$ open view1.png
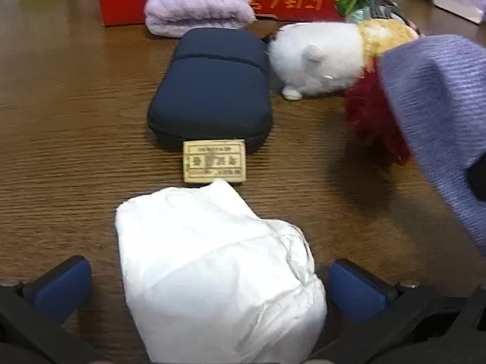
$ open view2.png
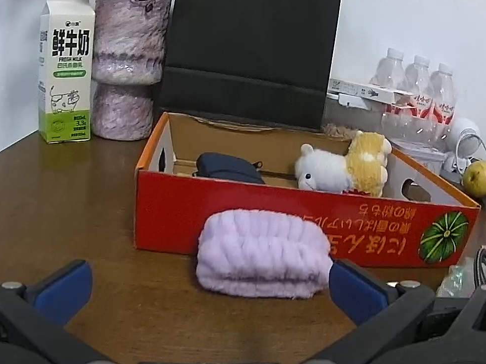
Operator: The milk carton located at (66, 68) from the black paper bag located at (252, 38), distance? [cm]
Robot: About 28.3 centimeters.
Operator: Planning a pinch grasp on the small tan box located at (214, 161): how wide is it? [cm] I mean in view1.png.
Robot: The small tan box located at (214, 161): about 2.0 centimeters.
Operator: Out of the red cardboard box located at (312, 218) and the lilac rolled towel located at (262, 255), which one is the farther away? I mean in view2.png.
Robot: Probably the red cardboard box.
